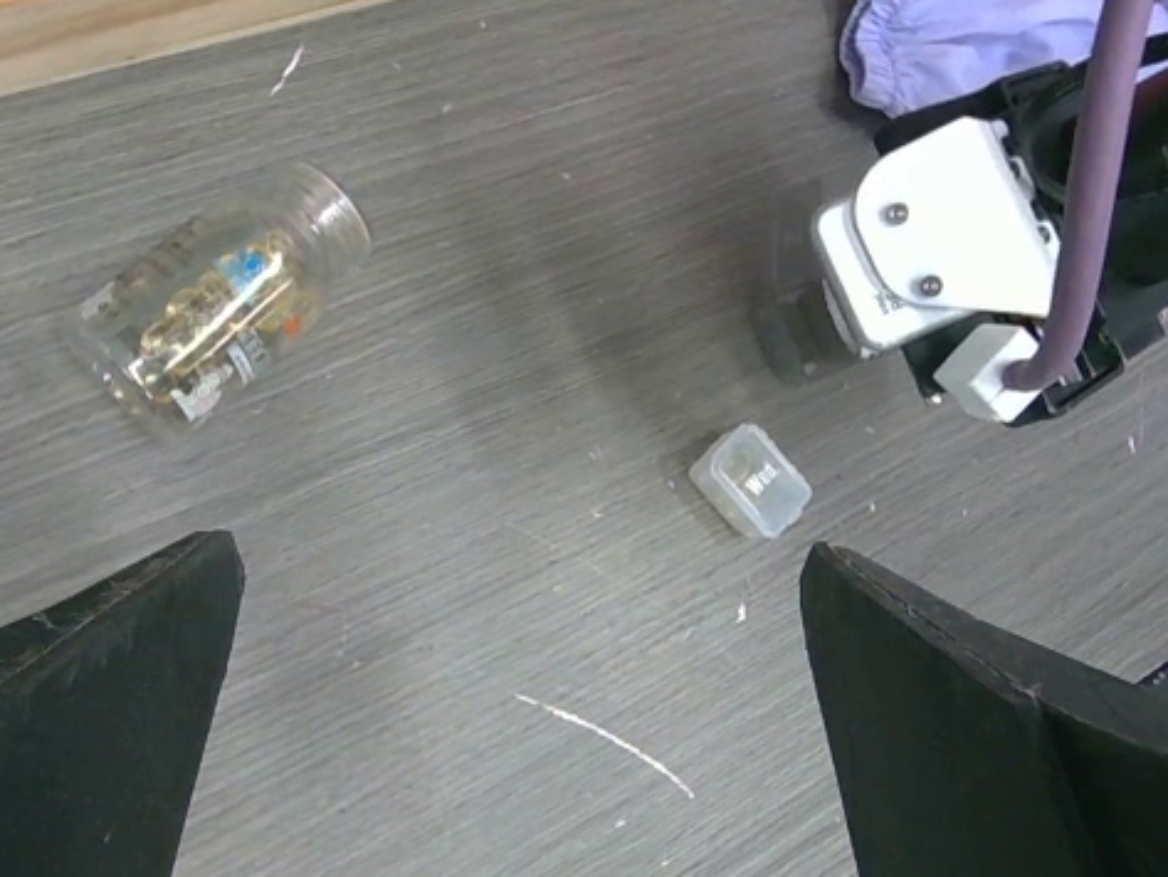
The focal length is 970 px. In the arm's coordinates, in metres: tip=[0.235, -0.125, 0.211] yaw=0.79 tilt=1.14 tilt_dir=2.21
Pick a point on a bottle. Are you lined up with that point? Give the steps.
Bottle: pixel (193, 324)
Spot straight below the gripper: (343, 623)
Offset right in the picture: about -0.055 m
Offset up in the picture: about 0.083 m
Picture right, in the arm's axes = (cos(yaw), sin(yaw)) = (cos(0.79), sin(0.79)) = (0.704, 0.710)
Picture up, in the arm's axes = (-sin(yaw), cos(yaw)) = (-0.710, 0.704)
Move = offset right * picture right + offset up * picture up = -0.055 * (0.704, 0.710) + 0.083 * (-0.710, 0.704) = (-0.098, 0.019) m
New position = tip + move = (0.235, -0.125) + (-0.098, 0.019) = (0.137, -0.106) m
Length of the move = sqrt((-0.098)^2 + 0.019^2) = 0.100 m
Lined up (within 0.02 m)? 0.100 >= 0.02, so no
